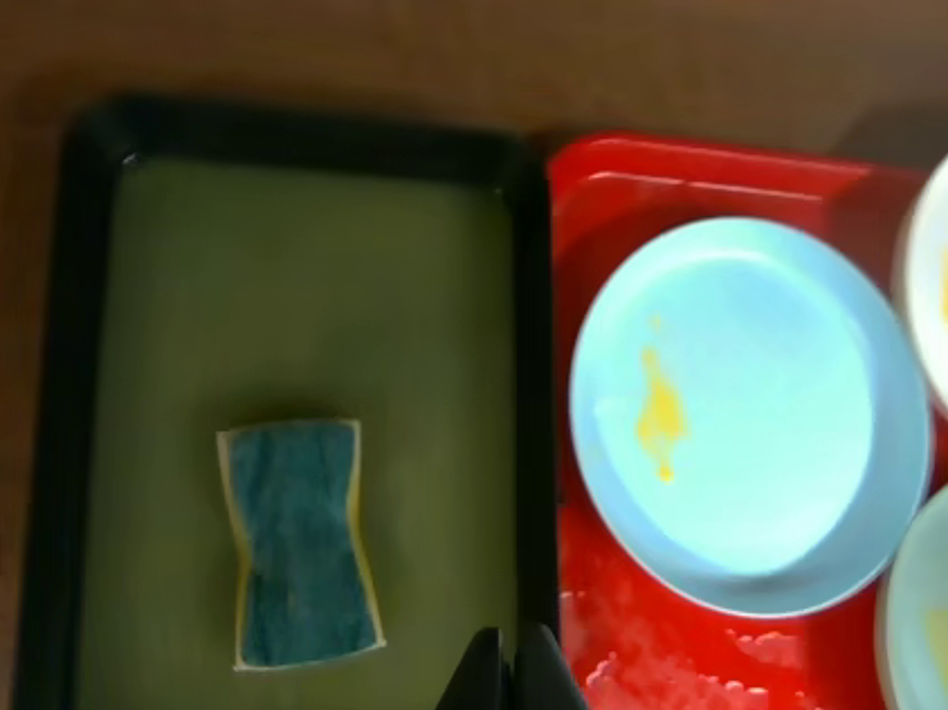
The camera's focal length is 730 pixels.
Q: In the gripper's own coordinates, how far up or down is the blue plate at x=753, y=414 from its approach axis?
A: down 90 millimeters
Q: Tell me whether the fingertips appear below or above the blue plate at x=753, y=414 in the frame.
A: below
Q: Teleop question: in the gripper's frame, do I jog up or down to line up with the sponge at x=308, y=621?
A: down
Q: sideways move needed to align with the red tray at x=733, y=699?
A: right 99 millimeters
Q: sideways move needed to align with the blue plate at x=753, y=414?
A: right 115 millimeters
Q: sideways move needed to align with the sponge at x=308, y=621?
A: left 78 millimeters
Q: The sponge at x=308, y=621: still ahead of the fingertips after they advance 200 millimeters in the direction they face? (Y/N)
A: N
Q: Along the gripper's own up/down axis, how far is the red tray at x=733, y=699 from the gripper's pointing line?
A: down 197 millimeters
